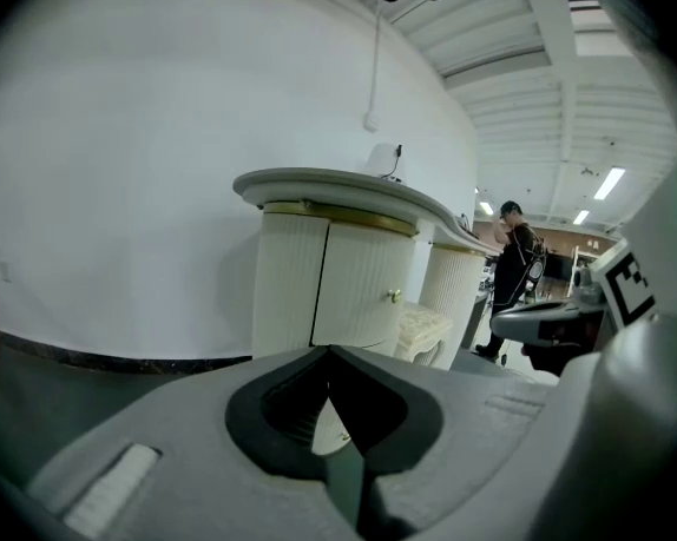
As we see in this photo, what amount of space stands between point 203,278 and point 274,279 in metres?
0.457

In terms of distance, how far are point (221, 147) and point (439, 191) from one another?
1539 millimetres

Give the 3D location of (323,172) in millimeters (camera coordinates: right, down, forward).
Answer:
(-16, -110, 183)

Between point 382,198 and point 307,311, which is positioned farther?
point 307,311

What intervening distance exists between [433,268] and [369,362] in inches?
34.40

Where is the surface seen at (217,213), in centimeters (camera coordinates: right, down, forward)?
(-43.3, -20.0, 54.4)

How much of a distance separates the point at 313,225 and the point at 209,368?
81.7 centimetres

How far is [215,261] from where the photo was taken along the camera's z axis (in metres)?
0.579

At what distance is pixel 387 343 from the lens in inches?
14.59

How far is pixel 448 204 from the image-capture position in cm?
145.6

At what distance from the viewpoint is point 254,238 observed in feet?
2.105

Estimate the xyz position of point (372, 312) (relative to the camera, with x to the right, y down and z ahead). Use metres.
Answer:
(0.060, 0.076, 0.314)

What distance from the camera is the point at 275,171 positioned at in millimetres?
192

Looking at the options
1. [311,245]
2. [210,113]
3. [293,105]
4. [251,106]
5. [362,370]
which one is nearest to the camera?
[362,370]

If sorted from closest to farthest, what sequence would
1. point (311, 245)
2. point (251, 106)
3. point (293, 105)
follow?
point (311, 245)
point (251, 106)
point (293, 105)

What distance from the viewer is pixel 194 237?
51.6 cm

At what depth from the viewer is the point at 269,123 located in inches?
21.52

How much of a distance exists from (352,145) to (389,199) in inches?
30.40

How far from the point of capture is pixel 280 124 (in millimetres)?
569

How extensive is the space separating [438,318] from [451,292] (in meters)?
0.174

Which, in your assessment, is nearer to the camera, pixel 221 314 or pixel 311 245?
pixel 311 245

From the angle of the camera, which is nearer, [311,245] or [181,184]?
[311,245]

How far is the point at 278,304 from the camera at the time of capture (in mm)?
317
